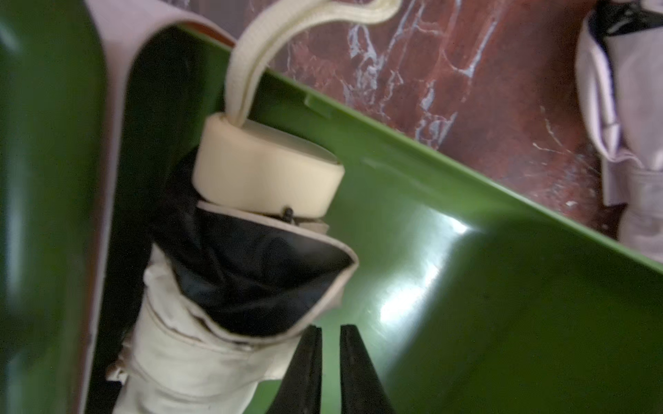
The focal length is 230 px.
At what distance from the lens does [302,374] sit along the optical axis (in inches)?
2.63

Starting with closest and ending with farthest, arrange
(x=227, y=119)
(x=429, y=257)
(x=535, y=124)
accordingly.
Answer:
1. (x=227, y=119)
2. (x=429, y=257)
3. (x=535, y=124)

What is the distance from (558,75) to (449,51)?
0.211 ft

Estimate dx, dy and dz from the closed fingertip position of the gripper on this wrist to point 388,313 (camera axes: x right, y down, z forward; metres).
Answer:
(0.038, 0.016, 0.056)

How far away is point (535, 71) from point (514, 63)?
13 millimetres

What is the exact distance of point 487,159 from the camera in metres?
0.158

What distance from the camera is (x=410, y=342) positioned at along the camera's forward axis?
0.147m

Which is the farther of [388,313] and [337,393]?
[337,393]

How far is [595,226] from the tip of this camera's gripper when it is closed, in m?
0.176

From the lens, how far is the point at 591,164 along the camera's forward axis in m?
0.141

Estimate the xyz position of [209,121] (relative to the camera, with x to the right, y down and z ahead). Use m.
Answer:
(-0.037, -0.024, 0.071)

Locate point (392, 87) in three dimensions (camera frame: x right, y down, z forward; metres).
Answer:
(0.046, -0.081, 0.171)

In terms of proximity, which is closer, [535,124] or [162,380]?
[162,380]

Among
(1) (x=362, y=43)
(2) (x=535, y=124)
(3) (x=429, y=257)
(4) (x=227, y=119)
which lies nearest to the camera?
(4) (x=227, y=119)

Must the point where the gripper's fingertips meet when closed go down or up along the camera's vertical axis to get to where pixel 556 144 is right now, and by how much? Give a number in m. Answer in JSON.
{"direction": "up", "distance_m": 0.086}

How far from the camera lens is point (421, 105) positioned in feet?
0.546

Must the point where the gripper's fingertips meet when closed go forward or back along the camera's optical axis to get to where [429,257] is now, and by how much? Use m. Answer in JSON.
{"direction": "forward", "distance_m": 0.029}

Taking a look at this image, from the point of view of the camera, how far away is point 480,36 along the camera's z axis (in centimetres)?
15.0

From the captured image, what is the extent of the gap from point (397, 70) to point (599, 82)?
10.5cm

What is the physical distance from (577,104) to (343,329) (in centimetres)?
18.3

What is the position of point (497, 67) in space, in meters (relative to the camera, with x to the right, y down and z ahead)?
(0.108, -0.083, 0.149)

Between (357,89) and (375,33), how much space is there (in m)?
0.037

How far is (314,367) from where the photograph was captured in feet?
0.234

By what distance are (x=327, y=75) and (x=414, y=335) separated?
185 millimetres

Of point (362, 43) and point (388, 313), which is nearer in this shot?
point (388, 313)

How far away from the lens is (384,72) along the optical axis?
6.74 inches

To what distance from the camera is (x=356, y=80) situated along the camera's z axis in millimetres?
179
